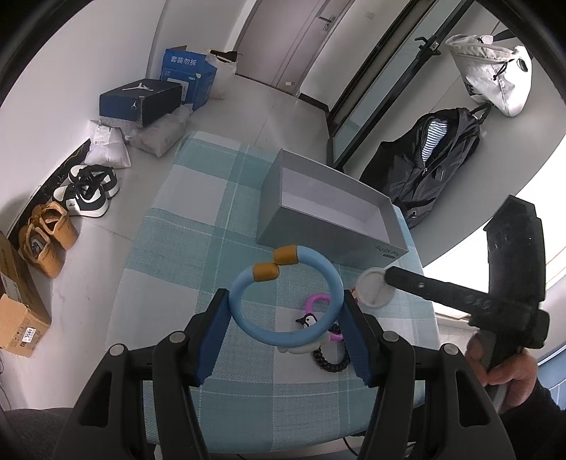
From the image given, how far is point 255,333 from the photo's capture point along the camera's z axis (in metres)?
0.11

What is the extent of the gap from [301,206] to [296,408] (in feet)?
0.78

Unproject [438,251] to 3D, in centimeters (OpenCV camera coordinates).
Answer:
(41.7, 2.7, 47.7)

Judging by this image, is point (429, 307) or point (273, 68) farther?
point (273, 68)

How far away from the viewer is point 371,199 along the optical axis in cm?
29.9

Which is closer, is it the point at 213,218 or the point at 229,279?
the point at 229,279

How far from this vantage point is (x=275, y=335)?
0.11 m

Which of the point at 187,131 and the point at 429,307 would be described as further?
the point at 187,131

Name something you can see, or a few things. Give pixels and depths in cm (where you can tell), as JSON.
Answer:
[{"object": "grey open-topped cardboard box", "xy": [319, 226], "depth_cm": 20.4}, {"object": "small penguin charm", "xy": [311, 317], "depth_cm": 18.9}, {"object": "black coiled hair tie", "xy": [331, 362]}, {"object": "blue-and-white checked tablecloth", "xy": [198, 226], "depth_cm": 21.0}]

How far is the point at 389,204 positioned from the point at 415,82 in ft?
2.86

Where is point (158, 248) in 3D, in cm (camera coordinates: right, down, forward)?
(-11.4, 0.7, 17.8)

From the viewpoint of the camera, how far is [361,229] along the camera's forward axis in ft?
1.06

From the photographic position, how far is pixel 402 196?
525 mm

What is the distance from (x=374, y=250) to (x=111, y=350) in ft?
0.83

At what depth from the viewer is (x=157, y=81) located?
0.71m

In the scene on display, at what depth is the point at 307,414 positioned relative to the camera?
15.2 cm

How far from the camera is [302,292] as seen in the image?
0.732 ft

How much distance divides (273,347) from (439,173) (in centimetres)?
55.2
